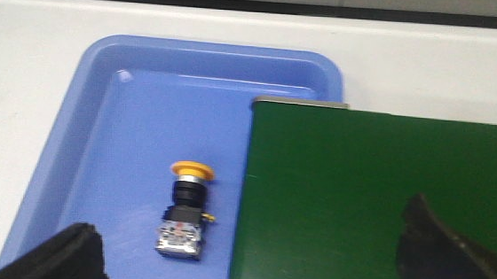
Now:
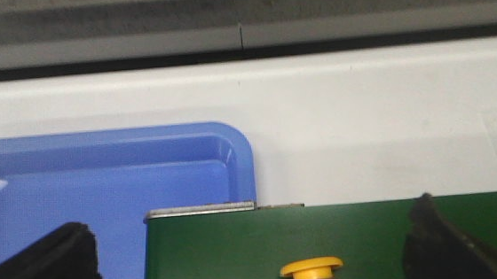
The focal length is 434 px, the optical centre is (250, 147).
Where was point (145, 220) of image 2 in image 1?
[252, 105]
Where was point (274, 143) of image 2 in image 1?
[357, 85]
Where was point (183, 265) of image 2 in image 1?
[281, 139]
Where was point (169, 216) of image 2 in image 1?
[274, 102]
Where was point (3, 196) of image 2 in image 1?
[128, 85]
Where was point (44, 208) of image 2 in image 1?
[158, 100]
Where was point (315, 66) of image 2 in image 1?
[402, 31]
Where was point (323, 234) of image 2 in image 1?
[401, 137]
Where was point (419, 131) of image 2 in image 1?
[489, 96]
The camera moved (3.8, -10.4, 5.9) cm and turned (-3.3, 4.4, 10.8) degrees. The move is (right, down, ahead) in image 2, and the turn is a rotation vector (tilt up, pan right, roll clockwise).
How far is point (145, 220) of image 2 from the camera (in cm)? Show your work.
Match in image 1: (252, 105)
Lens distortion: small
Corrected for the turn = (252, 105) rotated by (3.3, -4.4, -10.8) degrees = (208, 83)
Parallax in y = 83 - 220 = -137 px
Pixels from centre = 83 - 147 = -64 px
Depth = (focal length * move down - pixels from centre * move ahead) / parallax = (434 * (-10.4) - (-64) * 5.9) / (-137) = (-4513.6 - (-377.6)) / (-137) = -4136 / (-137) = 30.2 cm
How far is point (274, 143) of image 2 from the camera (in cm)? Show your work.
Match in image 1: (357, 85)
Lens distortion: small
Corrected for the turn = (357, 85) rotated by (3.3, -4.4, -10.8) degrees = (308, 45)
Parallax in y = 45 - 143 = -98 px
Pixels from centre = 45 - 147 = -102 px
Depth = (focal length * move down - pixels from centre * move ahead) / parallax = (434 * (-10.4) - (-102) * 5.9) / (-98) = (-4513.6 - (-601.8)) / (-98) = -3911.8 / (-98) = 39.9 cm
